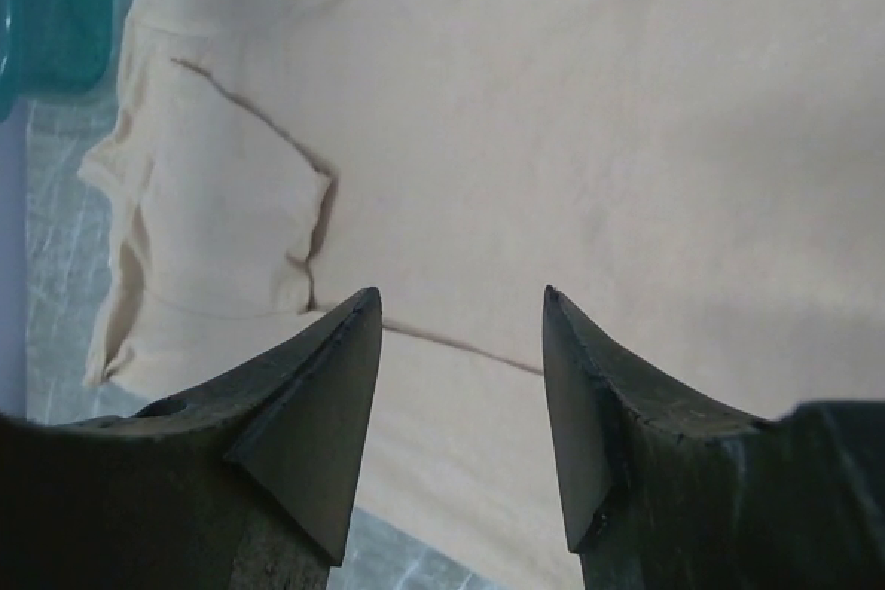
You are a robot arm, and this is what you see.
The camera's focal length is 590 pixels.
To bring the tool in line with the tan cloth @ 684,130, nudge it right.
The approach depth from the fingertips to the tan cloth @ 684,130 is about 4.6in.
